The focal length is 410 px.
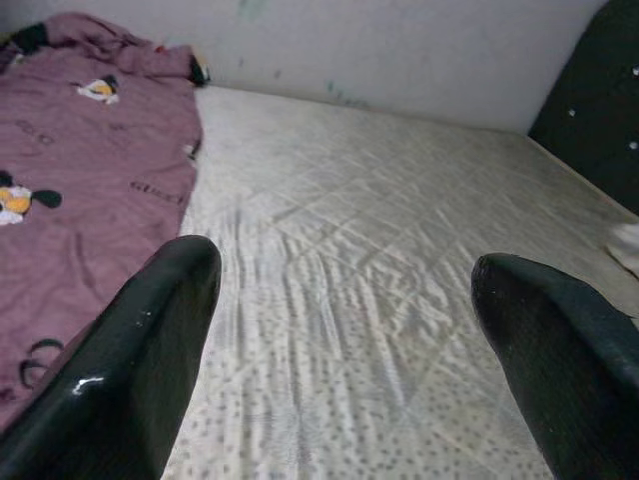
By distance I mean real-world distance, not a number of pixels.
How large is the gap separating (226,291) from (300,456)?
0.856ft

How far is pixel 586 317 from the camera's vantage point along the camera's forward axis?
67mm

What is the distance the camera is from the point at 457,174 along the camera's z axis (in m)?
1.16

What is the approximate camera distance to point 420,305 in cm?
68.2

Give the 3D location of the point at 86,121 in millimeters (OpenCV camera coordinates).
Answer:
(-506, -248, 861)

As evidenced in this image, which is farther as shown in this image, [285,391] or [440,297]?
[440,297]

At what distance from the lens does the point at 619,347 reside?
0.06 metres

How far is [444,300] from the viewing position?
2.313 feet

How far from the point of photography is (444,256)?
0.81m

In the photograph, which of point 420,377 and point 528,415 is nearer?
point 528,415

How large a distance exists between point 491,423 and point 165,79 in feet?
3.63

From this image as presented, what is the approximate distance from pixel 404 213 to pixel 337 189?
0.16 meters

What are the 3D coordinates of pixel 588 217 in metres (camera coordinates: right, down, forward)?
(0.745, -0.058, 1.137)

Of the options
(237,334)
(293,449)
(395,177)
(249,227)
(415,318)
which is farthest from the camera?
(395,177)

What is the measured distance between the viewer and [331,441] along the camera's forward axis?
465 millimetres

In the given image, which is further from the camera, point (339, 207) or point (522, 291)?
point (339, 207)

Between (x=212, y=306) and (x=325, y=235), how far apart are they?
682 millimetres

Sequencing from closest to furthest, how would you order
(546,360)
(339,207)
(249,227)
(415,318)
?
(546,360), (415,318), (249,227), (339,207)

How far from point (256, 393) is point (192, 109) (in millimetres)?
784

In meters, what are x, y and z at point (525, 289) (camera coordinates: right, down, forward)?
(0.040, 0.010, 0.080)

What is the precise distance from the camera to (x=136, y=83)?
1.05 metres

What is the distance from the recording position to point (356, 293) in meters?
0.67

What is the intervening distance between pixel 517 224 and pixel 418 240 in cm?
32.8
